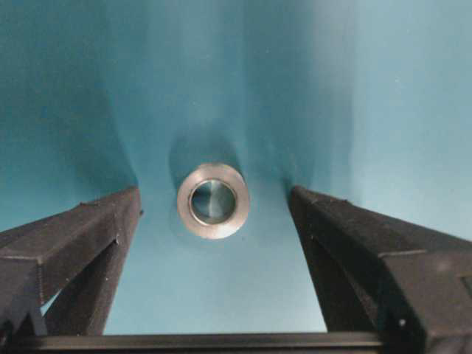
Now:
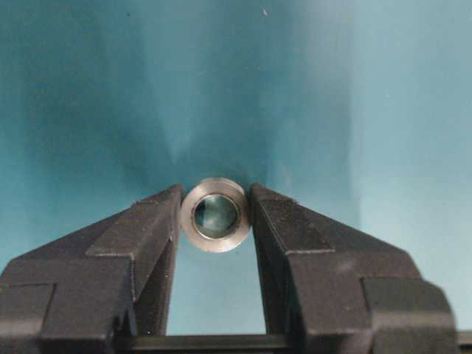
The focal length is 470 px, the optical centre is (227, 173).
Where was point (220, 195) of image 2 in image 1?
[218, 181]
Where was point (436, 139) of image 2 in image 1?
[438, 126]
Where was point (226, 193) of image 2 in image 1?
[223, 179]
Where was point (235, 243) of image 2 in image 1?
[234, 229]
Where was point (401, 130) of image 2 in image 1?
[403, 117]
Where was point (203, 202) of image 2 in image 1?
[200, 188]
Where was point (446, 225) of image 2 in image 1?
[447, 213]
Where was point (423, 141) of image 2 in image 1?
[425, 128]
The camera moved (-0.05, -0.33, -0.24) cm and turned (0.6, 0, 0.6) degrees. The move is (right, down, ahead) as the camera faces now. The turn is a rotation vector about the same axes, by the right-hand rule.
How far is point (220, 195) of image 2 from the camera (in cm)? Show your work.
In image 1: (218, 181)
Lens distortion: small
Without the rotation = (218, 181) rotated by (-0.6, 0, -0.6) degrees = (218, 186)
Disparity in y = 186 − 195 = -9 px, too small to triangulate
Depth ≈ 16.9 cm
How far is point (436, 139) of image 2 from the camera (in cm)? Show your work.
In image 1: (438, 126)
Lens distortion: small
Without the rotation = (438, 126) rotated by (-0.6, 0, -0.6) degrees = (437, 129)
Disparity in y = 129 − 139 = -10 px
Pixels from centre = 129 − 173 = -44 px
Depth = (focal length × move down − pixels from centre × move ahead) ÷ disparity = (470 × (-0.33) − (-44) × (-0.24)) ÷ (-10) = (-155.1 − 10.56) ÷ (-10) = -165.66 ÷ (-10) = 16.6 cm
